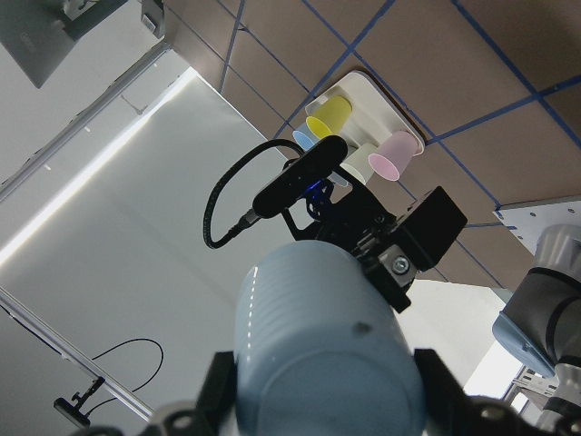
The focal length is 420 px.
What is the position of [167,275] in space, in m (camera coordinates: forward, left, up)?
(2.398, 0.709, -0.327)

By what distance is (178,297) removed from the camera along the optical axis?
2405 mm

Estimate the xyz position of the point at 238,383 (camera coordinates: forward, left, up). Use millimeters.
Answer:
(139, 18, -55)

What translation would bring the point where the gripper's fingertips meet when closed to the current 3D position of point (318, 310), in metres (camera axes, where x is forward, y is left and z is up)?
(-0.017, 0.003, 0.026)

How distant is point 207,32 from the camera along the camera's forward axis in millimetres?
1132

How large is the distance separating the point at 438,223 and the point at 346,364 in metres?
0.13

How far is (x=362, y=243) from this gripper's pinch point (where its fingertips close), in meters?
0.12

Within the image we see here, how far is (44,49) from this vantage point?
44.85 inches

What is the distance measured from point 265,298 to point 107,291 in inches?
94.65

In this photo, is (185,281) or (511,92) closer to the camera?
(511,92)

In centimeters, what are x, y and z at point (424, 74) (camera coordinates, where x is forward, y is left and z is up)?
(70.7, -22.1, 24.0)

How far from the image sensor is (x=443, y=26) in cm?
60.4

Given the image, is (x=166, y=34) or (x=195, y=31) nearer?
(x=195, y=31)

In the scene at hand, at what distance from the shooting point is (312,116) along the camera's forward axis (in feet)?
2.99

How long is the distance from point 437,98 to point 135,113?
2073mm

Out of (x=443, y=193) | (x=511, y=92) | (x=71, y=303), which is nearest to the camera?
(x=443, y=193)

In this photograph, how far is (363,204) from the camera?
1.032 feet

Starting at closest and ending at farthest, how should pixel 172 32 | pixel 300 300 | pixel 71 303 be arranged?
1. pixel 300 300
2. pixel 172 32
3. pixel 71 303

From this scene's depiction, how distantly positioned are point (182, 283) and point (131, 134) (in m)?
0.90

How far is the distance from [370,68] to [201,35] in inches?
23.59

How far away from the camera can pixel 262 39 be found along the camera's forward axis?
96.9 cm

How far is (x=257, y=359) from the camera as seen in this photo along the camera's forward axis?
0.447 feet

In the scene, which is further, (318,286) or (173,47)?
(173,47)

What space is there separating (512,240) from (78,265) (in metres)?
2.15

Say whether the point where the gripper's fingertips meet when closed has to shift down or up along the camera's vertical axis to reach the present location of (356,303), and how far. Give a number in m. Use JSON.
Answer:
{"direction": "up", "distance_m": 0.027}

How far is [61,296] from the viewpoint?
226.2 cm

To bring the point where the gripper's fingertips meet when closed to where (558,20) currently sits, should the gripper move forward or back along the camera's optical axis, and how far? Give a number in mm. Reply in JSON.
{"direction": "forward", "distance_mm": 325}
